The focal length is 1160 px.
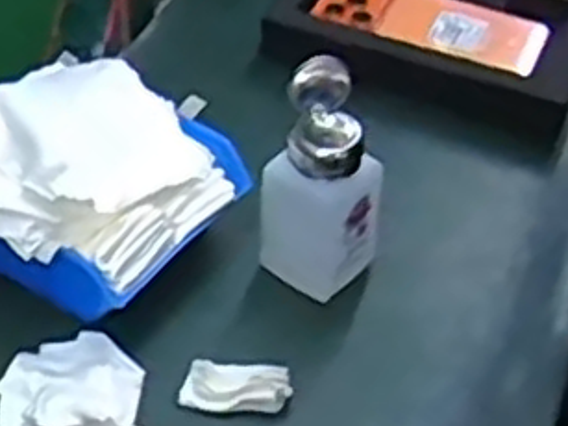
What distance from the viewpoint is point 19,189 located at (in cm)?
60.4

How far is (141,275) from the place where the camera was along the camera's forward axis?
24.53 inches

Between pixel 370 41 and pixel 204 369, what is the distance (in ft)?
0.99

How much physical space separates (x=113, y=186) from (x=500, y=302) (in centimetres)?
23.7

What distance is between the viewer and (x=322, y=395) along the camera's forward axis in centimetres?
62.8

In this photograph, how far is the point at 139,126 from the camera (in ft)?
2.17

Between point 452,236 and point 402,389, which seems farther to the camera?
point 452,236

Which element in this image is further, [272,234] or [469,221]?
[469,221]

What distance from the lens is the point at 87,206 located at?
1.966ft

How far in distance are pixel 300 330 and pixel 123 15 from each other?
0.951 feet

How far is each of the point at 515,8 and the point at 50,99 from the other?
0.38m

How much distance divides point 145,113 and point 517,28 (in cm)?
31.0

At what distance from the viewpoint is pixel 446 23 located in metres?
0.86

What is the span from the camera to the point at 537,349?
65.2 centimetres

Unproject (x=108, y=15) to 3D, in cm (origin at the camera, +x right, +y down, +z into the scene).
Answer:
(-12.0, -13.5, 81.4)

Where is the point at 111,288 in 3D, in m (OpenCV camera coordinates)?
(-0.090, 0.039, 0.612)

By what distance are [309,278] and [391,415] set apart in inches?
3.78

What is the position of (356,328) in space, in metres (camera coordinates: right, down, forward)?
(0.041, 0.066, 0.661)

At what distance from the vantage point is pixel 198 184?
65.8cm

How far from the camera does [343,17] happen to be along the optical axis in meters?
0.85

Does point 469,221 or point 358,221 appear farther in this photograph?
point 469,221
